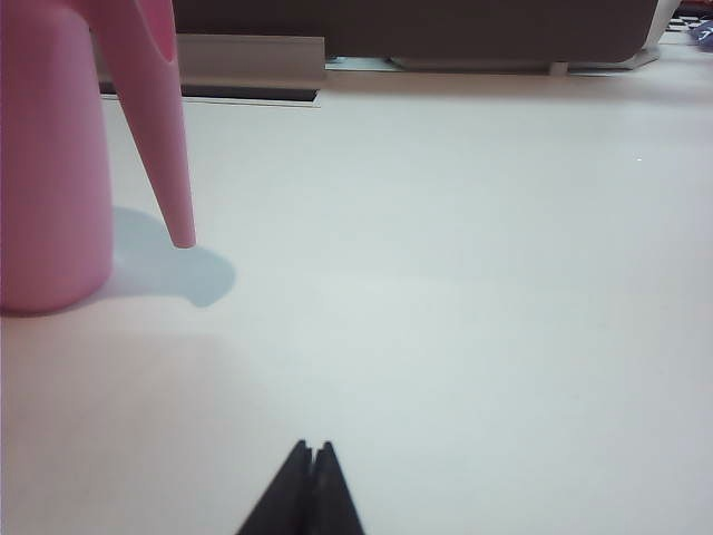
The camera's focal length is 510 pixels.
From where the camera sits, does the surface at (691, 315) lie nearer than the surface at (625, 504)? No
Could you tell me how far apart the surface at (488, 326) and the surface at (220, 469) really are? About 0.170 m
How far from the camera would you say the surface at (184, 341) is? About 0.298 m
